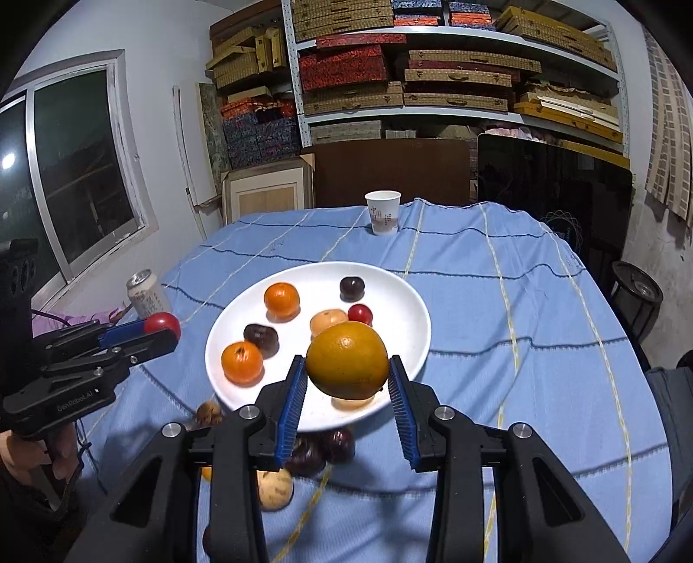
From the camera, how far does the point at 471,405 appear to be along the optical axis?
216 millimetres

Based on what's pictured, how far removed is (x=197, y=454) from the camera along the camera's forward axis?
0.06m

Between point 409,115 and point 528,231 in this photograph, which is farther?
point 409,115

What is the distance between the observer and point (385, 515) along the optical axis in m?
0.15

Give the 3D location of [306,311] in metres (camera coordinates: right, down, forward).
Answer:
(-0.055, 0.022, 0.355)

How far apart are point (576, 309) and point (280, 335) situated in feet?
1.37

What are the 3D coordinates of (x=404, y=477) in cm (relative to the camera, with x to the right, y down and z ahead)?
(4.6, 14.7, 17.6)

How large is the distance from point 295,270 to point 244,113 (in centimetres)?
158.3

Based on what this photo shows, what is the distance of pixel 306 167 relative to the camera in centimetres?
131.9

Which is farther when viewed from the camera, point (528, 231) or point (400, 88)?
point (400, 88)

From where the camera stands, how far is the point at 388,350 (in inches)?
11.25

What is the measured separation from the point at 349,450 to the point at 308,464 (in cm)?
3.5

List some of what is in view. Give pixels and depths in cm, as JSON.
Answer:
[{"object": "orange", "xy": [347, 366], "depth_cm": 10.6}]

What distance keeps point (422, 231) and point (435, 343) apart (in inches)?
12.53

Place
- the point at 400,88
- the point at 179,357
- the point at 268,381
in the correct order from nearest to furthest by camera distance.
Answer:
the point at 268,381, the point at 179,357, the point at 400,88

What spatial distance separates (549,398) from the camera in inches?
7.85

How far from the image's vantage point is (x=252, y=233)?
2.123 ft

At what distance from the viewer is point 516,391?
21.8 centimetres
